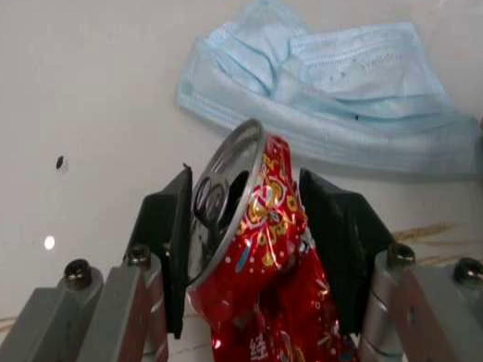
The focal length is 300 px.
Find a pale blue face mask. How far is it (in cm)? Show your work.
Position in the image: (353, 96)
Edges: (189, 57), (453, 109)
Span in pixels = sqrt((453 - 189)**2 + (109 - 57)**2) = 269 px
True span ~ 14.8 cm
Distance = focal length * true span / span in pixels = 300 * 14.8 / 269 = 16.5 cm
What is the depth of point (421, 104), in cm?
16.5
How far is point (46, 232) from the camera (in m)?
0.14
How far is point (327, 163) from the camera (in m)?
0.15
